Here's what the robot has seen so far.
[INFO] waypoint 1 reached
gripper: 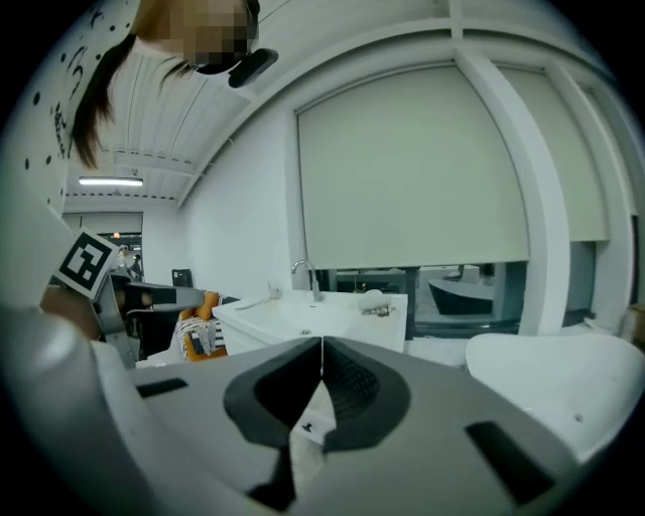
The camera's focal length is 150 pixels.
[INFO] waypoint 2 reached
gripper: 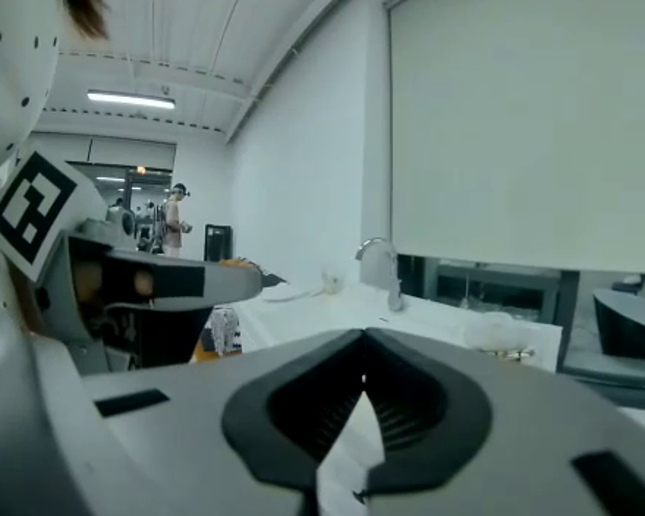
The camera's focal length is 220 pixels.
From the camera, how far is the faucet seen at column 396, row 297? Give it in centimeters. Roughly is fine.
In this image, the depth of the faucet seen at column 396, row 297 is roughly 70 centimeters.
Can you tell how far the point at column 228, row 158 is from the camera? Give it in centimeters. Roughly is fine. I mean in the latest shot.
The range from the camera to the point at column 228, row 158 is 385 centimeters.
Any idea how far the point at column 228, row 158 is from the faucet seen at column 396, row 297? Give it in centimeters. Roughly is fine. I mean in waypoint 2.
The direct distance between the point at column 228, row 158 and the faucet seen at column 396, row 297 works out to 423 centimeters.
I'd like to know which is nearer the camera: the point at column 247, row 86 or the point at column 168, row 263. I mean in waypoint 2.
Depth-wise, of the point at column 247, row 86 and the point at column 168, row 263, the nearer is the point at column 168, row 263.
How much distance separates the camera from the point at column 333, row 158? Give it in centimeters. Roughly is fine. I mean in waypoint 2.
The point at column 333, row 158 lies at roughly 110 centimeters from the camera.
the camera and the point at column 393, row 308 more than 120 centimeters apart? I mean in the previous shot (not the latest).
nope
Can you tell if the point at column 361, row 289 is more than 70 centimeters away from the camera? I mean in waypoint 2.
yep
